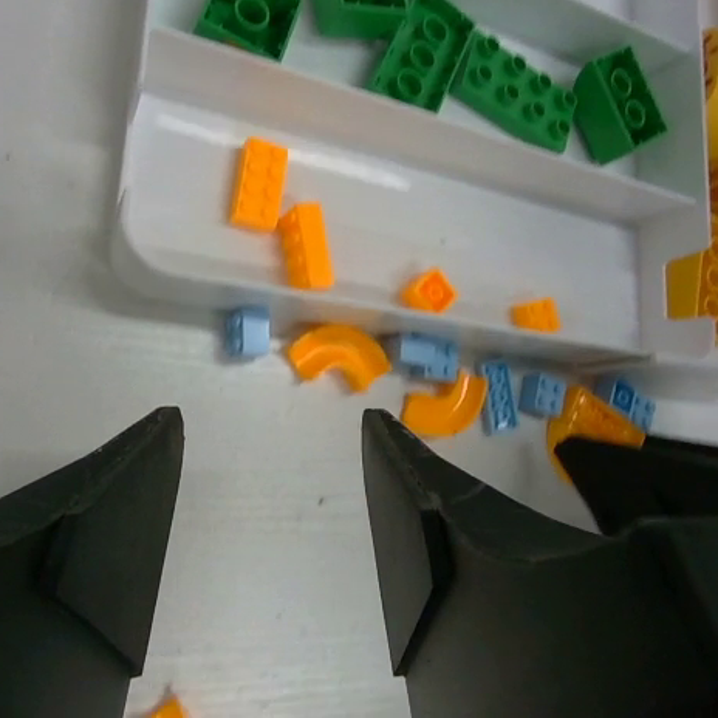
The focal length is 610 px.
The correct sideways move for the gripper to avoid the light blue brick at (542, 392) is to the left.
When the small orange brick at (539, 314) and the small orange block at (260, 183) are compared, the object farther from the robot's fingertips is the small orange brick.
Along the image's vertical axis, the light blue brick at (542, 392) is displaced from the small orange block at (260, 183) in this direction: down.
